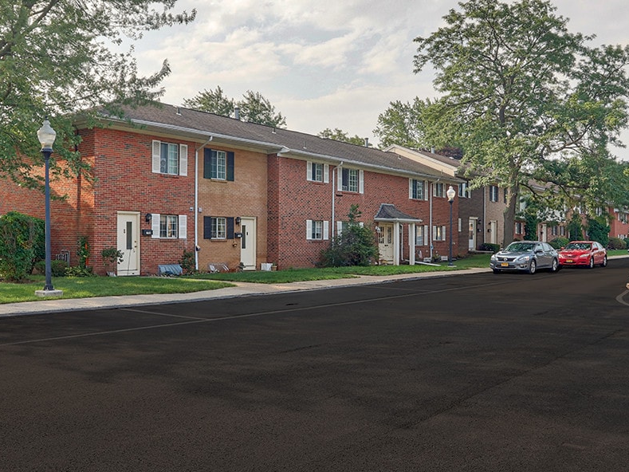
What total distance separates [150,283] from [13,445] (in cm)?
1385

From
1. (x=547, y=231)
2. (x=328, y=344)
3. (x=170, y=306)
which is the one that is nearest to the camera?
(x=328, y=344)

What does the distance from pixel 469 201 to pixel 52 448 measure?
1627 inches

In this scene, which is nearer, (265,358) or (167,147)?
(265,358)

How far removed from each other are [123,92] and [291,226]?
1034 cm

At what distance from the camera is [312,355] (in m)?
7.85

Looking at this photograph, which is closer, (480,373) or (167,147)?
(480,373)

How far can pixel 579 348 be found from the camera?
327 inches

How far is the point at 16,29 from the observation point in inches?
690

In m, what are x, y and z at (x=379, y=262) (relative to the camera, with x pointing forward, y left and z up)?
(32.54, -3.70, -1.51)

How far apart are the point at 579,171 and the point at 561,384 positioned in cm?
3318

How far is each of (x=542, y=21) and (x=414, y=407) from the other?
3489cm

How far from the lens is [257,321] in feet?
36.8

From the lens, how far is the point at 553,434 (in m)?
4.65

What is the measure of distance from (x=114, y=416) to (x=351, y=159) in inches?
1061

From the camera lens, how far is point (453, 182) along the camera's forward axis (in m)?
40.9

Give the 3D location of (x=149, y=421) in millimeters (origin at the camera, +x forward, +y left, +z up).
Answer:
(5009, 1421, -1598)

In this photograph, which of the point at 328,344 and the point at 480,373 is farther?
the point at 328,344

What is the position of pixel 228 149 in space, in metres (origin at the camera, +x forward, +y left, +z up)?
(25.79, 3.83, 3.85)

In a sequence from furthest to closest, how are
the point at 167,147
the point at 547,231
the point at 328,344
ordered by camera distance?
the point at 547,231 > the point at 167,147 > the point at 328,344

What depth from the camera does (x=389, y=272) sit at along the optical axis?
25255 mm

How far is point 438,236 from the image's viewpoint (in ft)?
129

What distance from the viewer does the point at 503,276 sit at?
2473 centimetres
